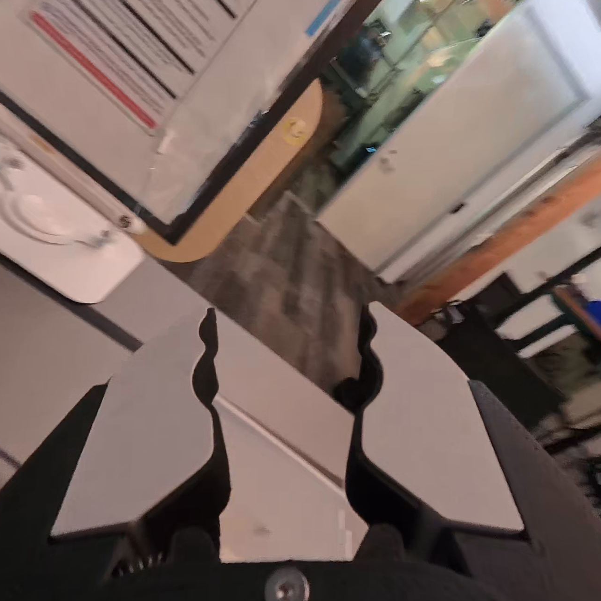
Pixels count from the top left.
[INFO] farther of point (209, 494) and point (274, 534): Point (274, 534)
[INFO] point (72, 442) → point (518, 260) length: 5390 mm
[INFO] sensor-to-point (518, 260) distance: 4711 mm
